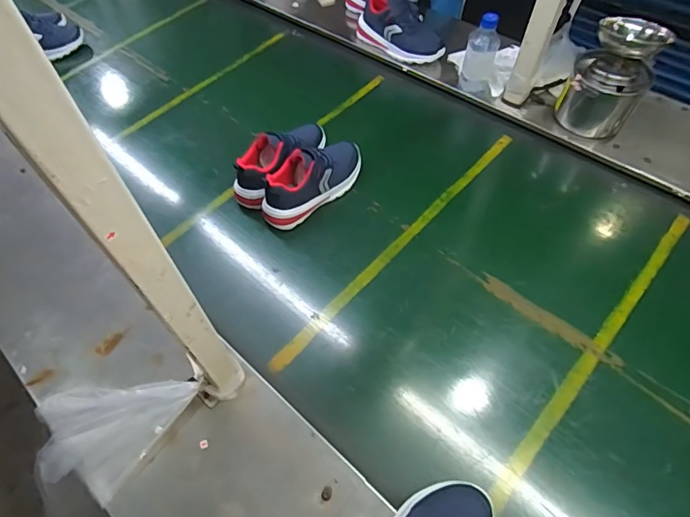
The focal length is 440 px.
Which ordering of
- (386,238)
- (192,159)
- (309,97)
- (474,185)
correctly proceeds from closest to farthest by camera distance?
(386,238)
(192,159)
(474,185)
(309,97)

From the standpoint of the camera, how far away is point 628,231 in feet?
3.422

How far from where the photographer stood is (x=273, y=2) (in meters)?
1.460

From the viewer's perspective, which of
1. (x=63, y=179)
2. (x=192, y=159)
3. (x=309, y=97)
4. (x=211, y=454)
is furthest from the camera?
(x=309, y=97)

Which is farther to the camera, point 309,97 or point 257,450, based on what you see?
point 309,97

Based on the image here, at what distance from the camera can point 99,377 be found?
686 millimetres

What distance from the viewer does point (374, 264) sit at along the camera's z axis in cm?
83.6

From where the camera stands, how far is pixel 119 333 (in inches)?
28.51

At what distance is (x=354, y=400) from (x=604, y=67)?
2.658 ft

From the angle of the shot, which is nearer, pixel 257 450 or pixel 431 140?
pixel 257 450

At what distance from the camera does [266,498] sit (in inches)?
23.08

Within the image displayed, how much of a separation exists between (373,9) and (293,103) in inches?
13.89

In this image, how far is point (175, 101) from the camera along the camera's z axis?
1.147m

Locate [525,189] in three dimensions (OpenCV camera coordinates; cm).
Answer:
(45.9, -17.7, 117.4)

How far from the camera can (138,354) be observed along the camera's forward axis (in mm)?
700

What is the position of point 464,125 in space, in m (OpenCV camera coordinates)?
(0.309, -0.350, 1.185)

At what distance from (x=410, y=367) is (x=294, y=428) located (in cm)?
21.4

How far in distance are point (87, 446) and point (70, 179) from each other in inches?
19.03

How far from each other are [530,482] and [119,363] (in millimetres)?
642

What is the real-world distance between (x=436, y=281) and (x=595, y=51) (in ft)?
1.880

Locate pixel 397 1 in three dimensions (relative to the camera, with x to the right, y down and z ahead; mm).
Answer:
(126, -640, 1110)

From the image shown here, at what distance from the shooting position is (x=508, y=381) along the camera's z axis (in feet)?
2.320

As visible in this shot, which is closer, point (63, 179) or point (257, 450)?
point (63, 179)
